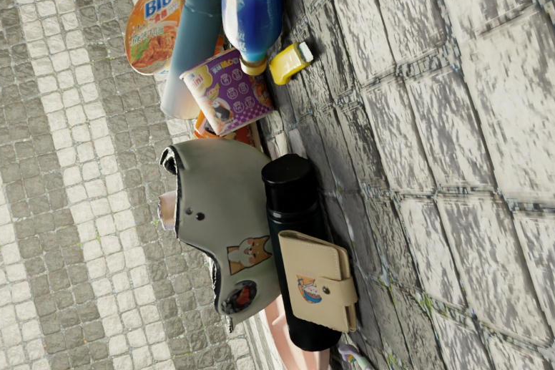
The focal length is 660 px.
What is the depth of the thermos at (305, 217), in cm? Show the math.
Edges: (284, 155), (321, 351)
True size across the view ≈ 24.2 cm
Size in pixels = √((321 - 284)² + (351 - 155)²) = 199 px
Depth = focal length × true size / size in pixels = 660 × 24.2 / 199 = 80.3 cm
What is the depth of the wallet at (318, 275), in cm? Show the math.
Edges: (279, 232), (355, 331)
True size across the view ≈ 13.7 cm
Size in pixels = √((355 - 279)² + (331 - 232)²) = 125 px
Depth = focal length × true size / size in pixels = 660 × 13.7 / 125 = 72.3 cm
